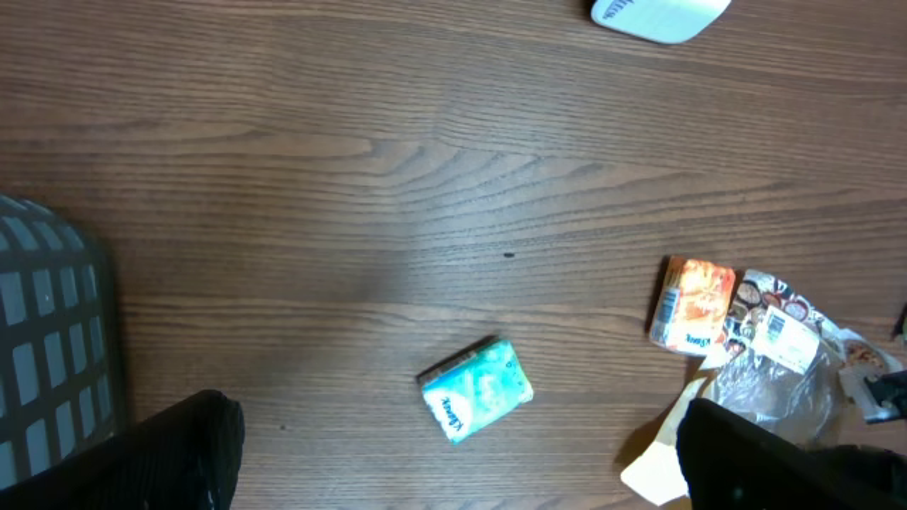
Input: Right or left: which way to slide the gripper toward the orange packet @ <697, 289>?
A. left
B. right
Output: B
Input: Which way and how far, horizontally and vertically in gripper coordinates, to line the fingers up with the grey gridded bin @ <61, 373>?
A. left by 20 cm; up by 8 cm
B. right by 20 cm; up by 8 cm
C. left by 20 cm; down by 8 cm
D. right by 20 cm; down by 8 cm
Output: C
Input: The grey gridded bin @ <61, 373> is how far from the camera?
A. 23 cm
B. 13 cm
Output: A
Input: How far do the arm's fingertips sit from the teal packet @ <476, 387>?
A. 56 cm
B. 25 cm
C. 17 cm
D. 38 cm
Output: B
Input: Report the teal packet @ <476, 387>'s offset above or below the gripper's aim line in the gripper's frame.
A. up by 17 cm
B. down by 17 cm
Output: B
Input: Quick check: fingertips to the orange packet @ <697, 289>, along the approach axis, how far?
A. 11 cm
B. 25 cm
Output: B
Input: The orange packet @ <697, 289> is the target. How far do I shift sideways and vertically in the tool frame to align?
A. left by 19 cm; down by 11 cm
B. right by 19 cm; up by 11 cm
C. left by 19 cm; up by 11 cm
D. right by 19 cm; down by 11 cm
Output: D
